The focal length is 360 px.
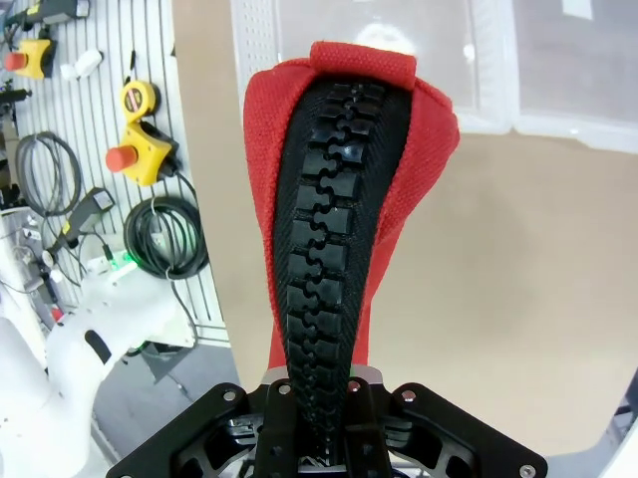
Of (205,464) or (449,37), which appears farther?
(449,37)

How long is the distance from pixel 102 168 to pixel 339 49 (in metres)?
0.652

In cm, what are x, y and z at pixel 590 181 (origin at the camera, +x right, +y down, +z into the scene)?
(27.8, -6.6, 29.4)

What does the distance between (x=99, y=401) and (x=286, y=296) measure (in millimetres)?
3091

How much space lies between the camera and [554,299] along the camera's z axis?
350mm

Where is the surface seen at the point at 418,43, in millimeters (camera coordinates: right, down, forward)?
(91, -186, 288)

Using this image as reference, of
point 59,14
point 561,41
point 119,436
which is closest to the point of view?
point 561,41

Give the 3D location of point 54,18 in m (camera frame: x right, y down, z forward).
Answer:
(-0.492, -0.422, 0.440)

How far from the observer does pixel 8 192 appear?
0.620 metres

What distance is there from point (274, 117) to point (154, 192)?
56.1 cm

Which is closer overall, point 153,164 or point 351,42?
point 351,42

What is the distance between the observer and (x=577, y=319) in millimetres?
351

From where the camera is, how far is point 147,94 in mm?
468

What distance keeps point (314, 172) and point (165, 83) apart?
0.542 metres

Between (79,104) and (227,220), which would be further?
(79,104)

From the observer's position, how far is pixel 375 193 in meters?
0.074

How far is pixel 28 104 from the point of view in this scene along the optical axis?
0.566 meters

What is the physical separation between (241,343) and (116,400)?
2.462 meters

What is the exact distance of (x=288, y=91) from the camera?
0.084 meters

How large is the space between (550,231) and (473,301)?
0.116 meters

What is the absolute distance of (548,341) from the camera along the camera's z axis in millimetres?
371

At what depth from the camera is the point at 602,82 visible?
251mm

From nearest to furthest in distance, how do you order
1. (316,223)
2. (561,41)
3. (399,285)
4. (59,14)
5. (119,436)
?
(316,223) < (561,41) < (399,285) < (59,14) < (119,436)
